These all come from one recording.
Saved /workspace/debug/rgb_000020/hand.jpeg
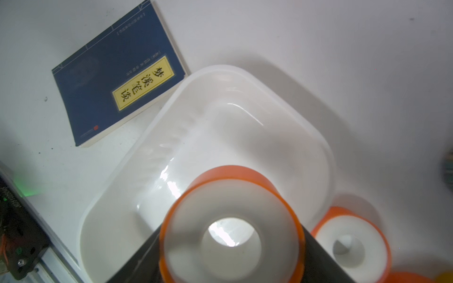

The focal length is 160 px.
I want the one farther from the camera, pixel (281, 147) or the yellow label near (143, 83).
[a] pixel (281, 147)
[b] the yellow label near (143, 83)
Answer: b
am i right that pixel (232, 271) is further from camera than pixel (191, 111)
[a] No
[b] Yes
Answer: a
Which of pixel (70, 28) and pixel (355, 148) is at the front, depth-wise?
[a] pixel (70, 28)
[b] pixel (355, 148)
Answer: b
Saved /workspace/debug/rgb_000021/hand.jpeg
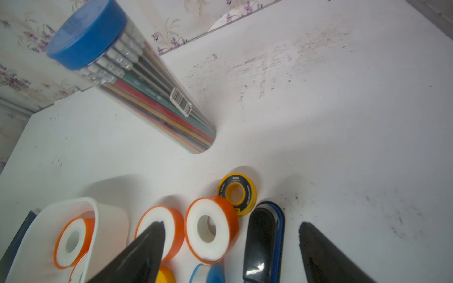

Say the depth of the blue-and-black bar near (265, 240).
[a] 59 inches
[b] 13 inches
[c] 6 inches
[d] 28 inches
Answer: c
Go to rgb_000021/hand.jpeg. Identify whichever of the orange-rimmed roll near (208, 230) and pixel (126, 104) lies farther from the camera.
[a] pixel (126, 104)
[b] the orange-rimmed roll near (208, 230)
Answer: b
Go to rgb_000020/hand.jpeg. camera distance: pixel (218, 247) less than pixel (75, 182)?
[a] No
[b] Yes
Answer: b
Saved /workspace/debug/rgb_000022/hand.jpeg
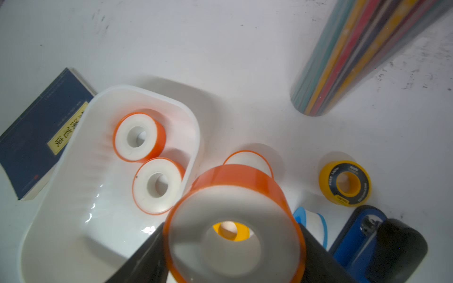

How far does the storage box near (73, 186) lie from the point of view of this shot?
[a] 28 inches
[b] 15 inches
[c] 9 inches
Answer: c
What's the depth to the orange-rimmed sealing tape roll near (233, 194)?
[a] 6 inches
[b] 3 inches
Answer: b
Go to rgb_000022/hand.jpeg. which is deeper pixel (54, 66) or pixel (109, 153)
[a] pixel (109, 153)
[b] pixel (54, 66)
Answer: b
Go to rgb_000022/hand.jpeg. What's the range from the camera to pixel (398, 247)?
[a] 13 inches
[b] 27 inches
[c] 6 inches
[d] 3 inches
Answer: c
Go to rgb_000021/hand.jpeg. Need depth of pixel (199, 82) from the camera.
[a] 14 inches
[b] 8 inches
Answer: a
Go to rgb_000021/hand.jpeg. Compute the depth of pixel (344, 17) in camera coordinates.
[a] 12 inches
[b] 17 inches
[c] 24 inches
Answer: a
